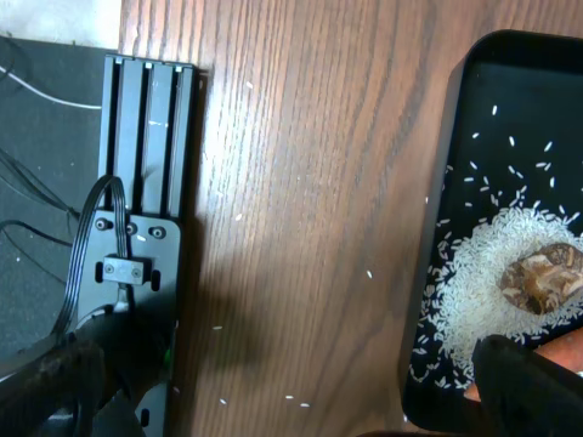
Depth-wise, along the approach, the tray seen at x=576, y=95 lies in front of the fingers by 8 inches.
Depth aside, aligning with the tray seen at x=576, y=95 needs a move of 8 inches right and 1 inch up.
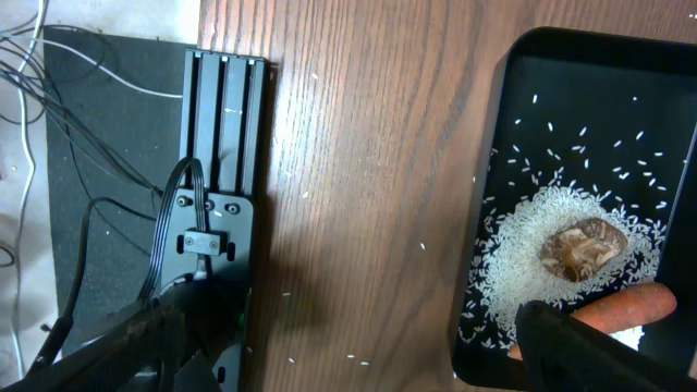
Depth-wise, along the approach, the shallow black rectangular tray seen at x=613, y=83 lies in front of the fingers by 8 inches.
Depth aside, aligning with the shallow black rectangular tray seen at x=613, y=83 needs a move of 8 inches right and 1 inch up.
